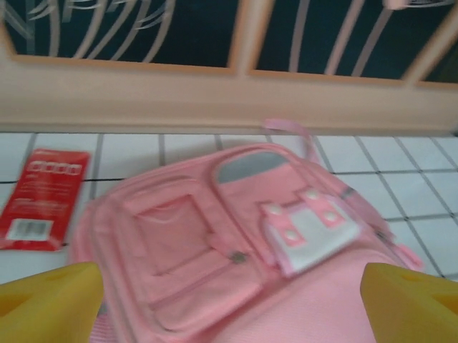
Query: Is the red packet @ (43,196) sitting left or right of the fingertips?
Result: left
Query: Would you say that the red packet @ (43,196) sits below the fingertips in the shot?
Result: no
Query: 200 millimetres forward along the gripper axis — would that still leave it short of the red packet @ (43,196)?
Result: yes
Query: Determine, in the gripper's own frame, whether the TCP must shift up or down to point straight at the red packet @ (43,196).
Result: down
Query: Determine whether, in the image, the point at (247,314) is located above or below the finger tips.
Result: below
